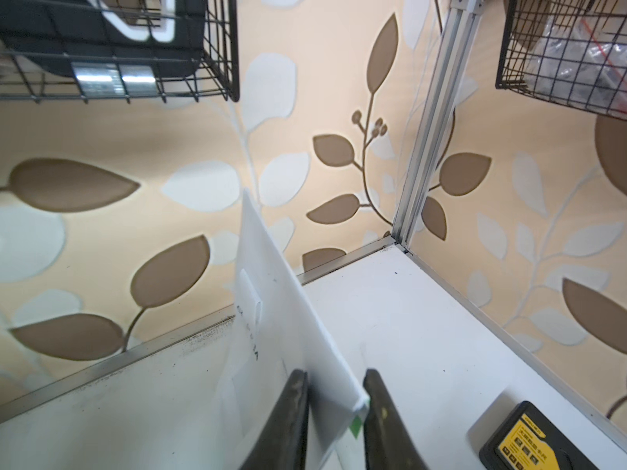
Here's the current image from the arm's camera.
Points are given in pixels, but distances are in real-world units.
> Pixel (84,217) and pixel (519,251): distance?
About 55.9 centimetres apart.
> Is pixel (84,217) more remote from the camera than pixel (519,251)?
no
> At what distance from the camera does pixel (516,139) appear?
Estimated at 35.0 centimetres.
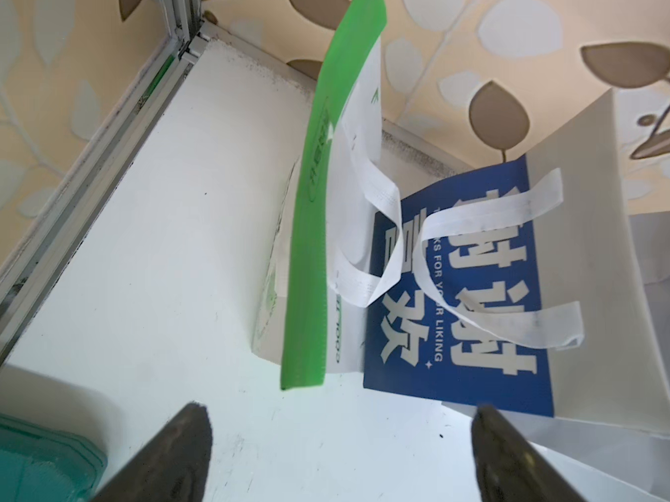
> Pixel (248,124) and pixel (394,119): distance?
About 21.7 centimetres apart.
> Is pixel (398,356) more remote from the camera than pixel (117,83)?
no
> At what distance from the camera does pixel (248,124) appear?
Estimated at 41.3 centimetres.
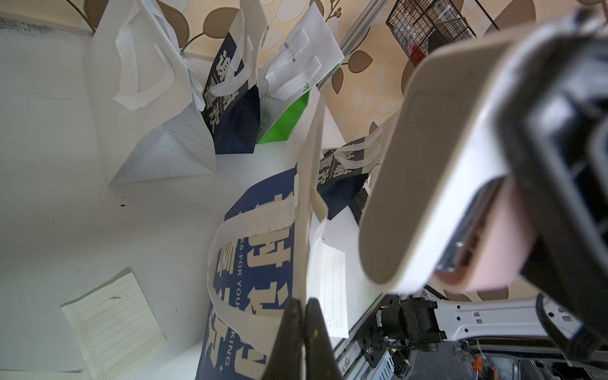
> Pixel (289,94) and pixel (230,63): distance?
About 12.4 centimetres apart.
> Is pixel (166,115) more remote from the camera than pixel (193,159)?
no
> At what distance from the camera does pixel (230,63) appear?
Estimated at 36.5 centimetres.
